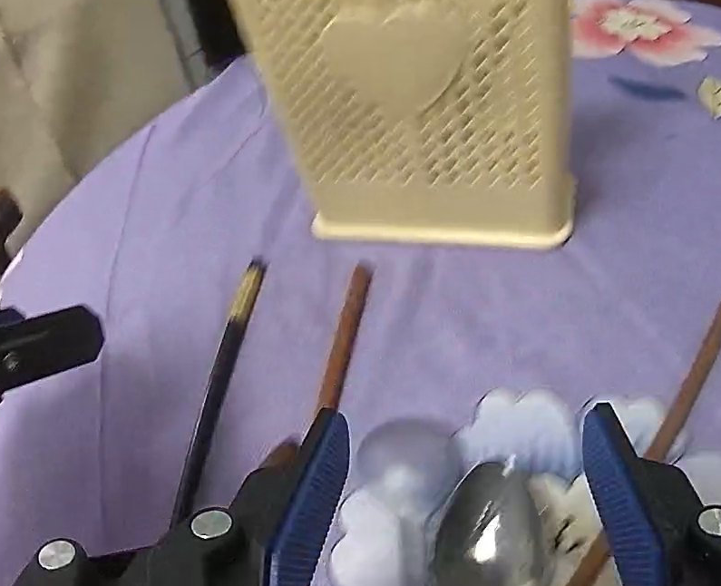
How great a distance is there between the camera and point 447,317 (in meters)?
0.235

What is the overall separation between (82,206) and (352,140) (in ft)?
0.870

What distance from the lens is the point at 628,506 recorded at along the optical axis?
0.079 metres

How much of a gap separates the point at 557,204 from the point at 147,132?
366 mm

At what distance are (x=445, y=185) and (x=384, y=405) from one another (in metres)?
0.101

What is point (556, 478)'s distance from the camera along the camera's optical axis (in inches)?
6.81

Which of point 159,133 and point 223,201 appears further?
point 159,133

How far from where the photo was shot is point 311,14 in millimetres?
197

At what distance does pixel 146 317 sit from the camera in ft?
0.931

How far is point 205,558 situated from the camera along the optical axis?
7.2cm

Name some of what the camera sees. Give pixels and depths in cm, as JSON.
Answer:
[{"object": "spoon", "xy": [491, 537], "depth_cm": 15.1}, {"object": "brown chopstick", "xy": [686, 390], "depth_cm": 17.7}, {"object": "cream holder", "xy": [433, 71], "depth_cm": 20.0}]

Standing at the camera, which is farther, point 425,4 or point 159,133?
point 159,133

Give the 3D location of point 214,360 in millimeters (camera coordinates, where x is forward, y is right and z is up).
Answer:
(252, -68, -31)

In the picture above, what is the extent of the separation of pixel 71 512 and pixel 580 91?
39.0 centimetres

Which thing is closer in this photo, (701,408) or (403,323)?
(701,408)

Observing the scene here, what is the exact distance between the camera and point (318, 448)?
4.02 inches

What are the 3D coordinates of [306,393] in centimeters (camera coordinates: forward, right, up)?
(22.7, -2.3, -4.1)

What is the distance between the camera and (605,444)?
0.097m
